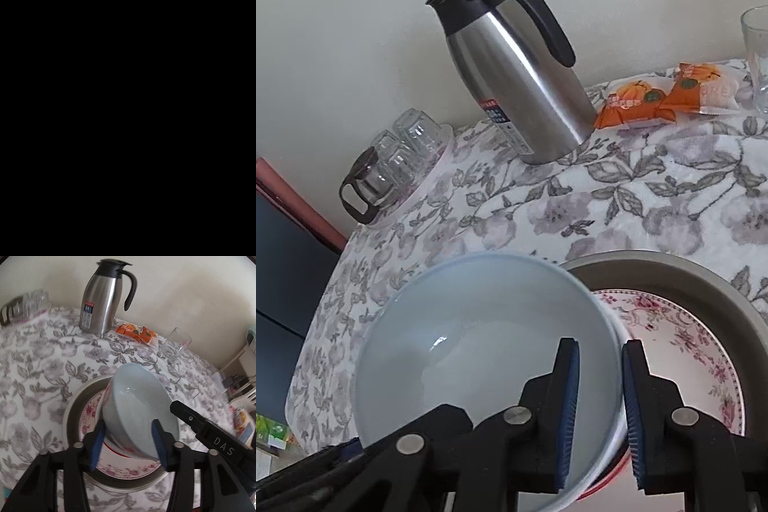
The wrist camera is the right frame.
I need the actual distance from the metal pan seen at (761,340) to the tilted white bowl seen at (487,357), not the on-screen one. Report lengths in inches. Leave out the unit. 5.7
Quick one: depth of pixel (703,440), in inches? Leave out the unit. 2.4
Work out how far pixel (395,217) is from the camera's viewpoint. Report lengths in inches. Leave out the unit. 25.8
Looking at this photo, would you say the floral plate seen at (681,357) is nearer to the camera than the metal pan seen at (761,340)? No
In this image, is the tilted white bowl seen at (487,357) over 3 inches away from the camera? Yes
camera to pixel (519,371) longer than camera to pixel (713,259)? No
How far is pixel (703,440) located from the floral plate seen at (681,357), in inches? Leave out the unit. 6.0
In this image, is pixel (632,234) over 30 inches away from the camera? No
